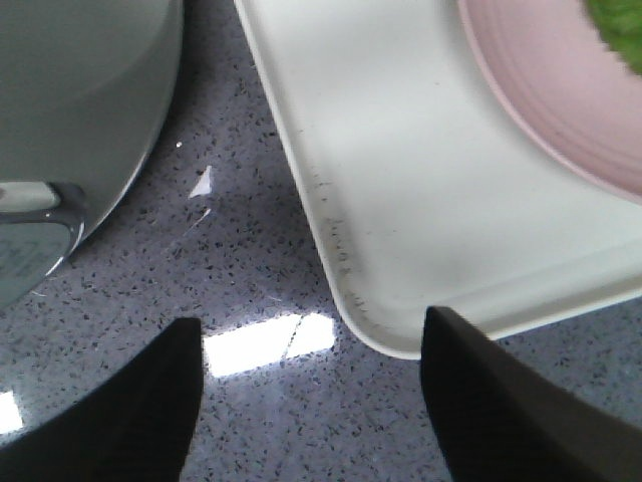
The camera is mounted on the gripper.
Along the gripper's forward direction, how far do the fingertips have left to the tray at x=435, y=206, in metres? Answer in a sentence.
Looking down the gripper's axis, the fingertips are behind the tray at x=435, y=206 by 0.10 meters.

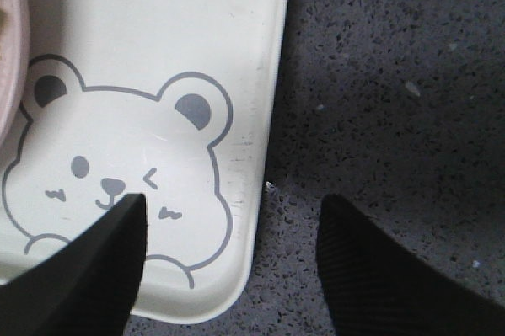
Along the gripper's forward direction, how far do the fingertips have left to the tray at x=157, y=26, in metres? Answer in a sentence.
Looking down the gripper's axis, the fingertips are behind the tray at x=157, y=26 by 0.08 meters.

